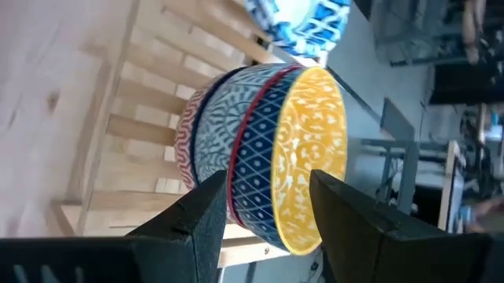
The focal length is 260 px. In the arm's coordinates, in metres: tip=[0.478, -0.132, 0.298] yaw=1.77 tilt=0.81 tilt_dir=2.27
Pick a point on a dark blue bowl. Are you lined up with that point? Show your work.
Dark blue bowl: pixel (256, 164)
Where the gripper would land if lowered straight down: (188, 169)
Gap right in the image ≈ 0.009 m
Gap up in the image ≈ 0.006 m
Image right, in the arm's axes = (cos(yaw), sin(yaw)) = (cos(1.77), sin(1.77)) = (-0.198, 0.980)
Image up, in the arm's axes = (-sin(yaw), cos(yaw)) = (-0.980, -0.198)
Move = gap right × image right + gap up × image up = 0.009 × (-0.198, 0.980) + 0.006 × (-0.980, -0.198) = (-0.008, 0.008) m
Goal = tip + move = (0.478, -0.132) + (-0.008, 0.008) = (0.470, -0.124) m
Distance to move = √((-0.008)² + 0.008²) = 0.011 m
Lined up (within 0.02 m)? 0.011 < 0.02, so yes
